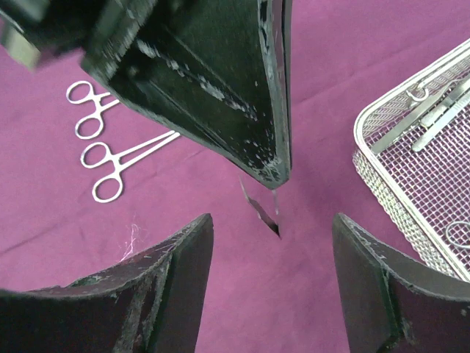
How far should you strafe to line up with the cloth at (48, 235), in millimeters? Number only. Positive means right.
-225
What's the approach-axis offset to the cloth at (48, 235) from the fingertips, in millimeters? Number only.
77
